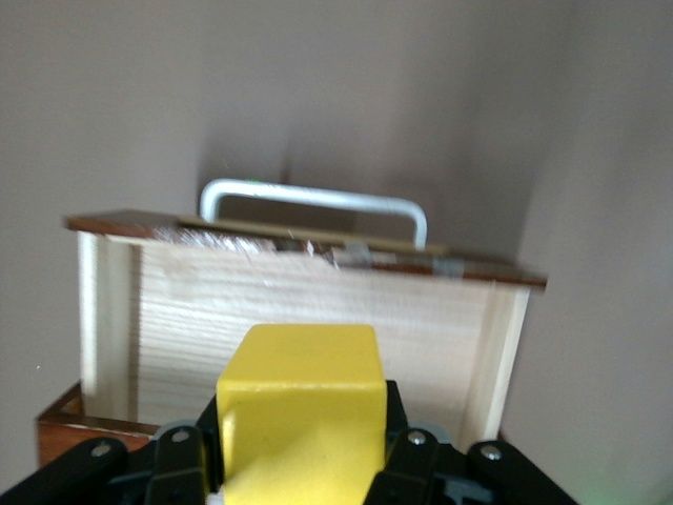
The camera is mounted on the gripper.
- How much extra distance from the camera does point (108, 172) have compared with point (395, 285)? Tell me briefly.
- 10.4 cm farther.
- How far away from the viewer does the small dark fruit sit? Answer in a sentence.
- I don't see the small dark fruit anywhere in the frame.
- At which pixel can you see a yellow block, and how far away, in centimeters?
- (300, 411), 11.2 cm
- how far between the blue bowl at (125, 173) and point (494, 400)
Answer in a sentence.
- There isn't a blue bowl in this view.
